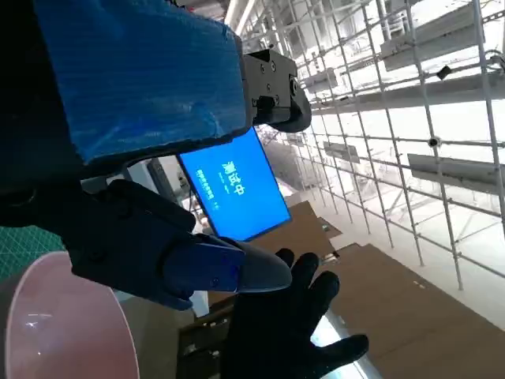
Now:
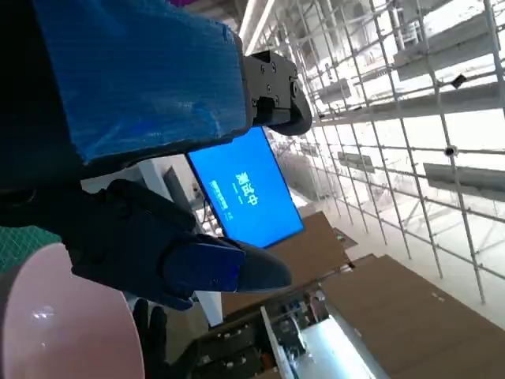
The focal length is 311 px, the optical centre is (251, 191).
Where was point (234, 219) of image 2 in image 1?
[221, 208]
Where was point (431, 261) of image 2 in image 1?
[412, 250]
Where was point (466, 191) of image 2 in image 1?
[448, 182]
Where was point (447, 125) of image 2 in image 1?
[431, 117]
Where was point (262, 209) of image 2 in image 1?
[249, 199]
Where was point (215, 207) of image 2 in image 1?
[200, 196]
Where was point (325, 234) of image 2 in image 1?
[311, 224]
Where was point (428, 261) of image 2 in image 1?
[409, 250]
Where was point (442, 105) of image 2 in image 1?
[427, 96]
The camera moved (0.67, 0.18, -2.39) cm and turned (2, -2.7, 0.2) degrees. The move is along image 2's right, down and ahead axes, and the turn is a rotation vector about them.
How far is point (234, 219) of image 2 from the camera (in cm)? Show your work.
Same point in image 1: (221, 208)
Lens distortion: small
Without the rotation = (221, 208) rotated by (-2, 2.7, -0.2) degrees = (236, 219)
Shift in x = 236 - 234 = 2 px, too small to triangulate
Estimated depth ≈ 140.5 cm
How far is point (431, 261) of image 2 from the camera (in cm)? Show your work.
Same point in image 1: (412, 250)
Lens distortion: small
Without the rotation = (412, 250) rotated by (-2, 2.7, -0.2) degrees = (433, 262)
Shift in x = 433 - 431 = 2 px, too small to triangulate
Estimated depth ≈ 367.9 cm
